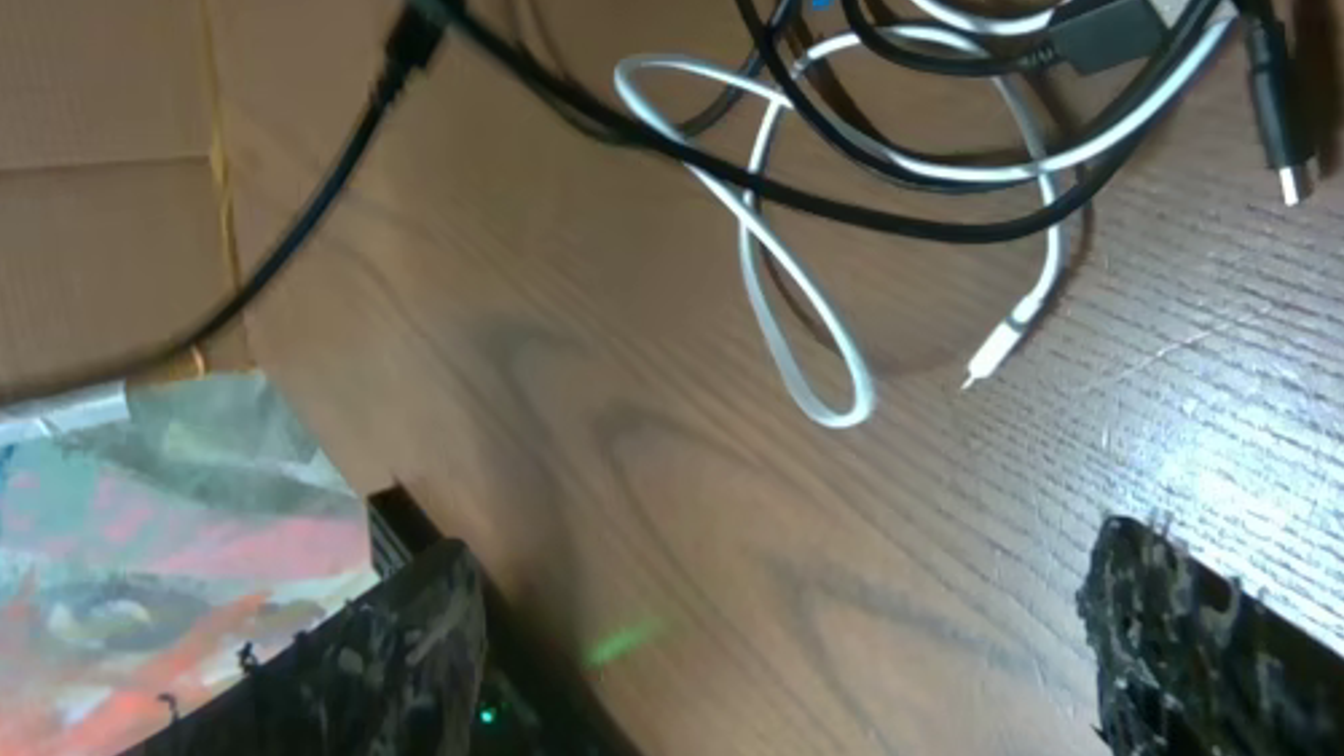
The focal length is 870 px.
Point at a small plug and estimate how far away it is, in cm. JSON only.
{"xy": [1267, 41], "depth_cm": 15.3}
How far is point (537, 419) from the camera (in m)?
0.408
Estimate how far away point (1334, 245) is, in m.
0.158
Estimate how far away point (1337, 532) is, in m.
0.167
